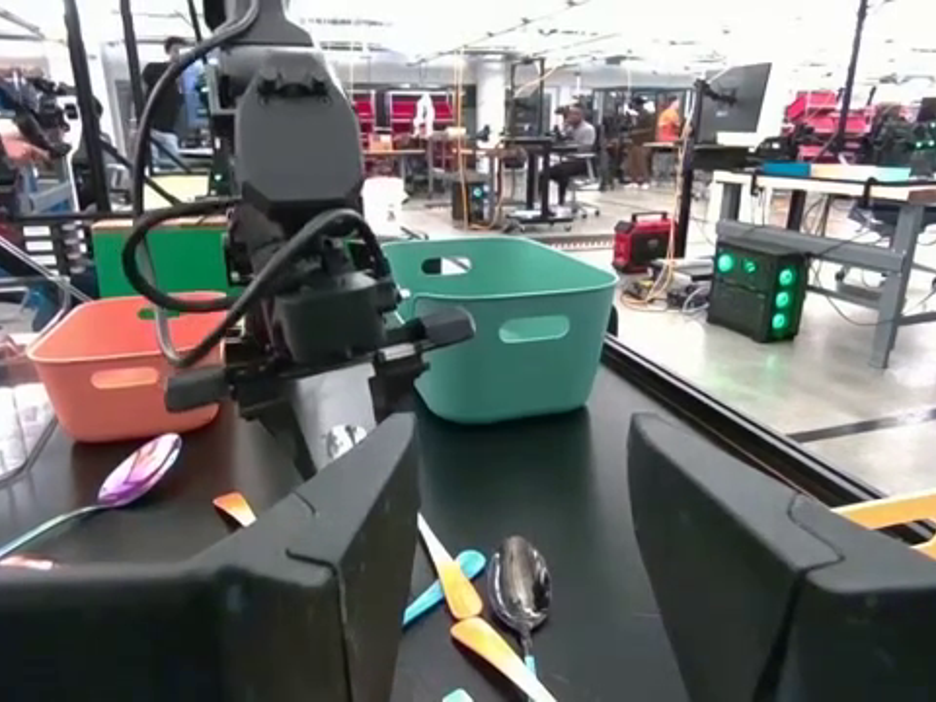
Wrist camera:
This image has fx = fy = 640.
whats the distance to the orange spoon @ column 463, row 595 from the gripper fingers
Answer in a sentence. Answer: The gap from the gripper tips to the orange spoon @ column 463, row 595 is around 10.0 inches.
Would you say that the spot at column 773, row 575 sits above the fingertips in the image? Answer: No.
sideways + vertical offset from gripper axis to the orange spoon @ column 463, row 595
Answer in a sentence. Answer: To center the orange spoon @ column 463, row 595 on the tool axis, the gripper moves 0.4 inches to the left and 7.3 inches down.
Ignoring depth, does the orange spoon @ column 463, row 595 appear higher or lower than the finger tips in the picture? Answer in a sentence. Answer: The orange spoon @ column 463, row 595 is lower in the picture.
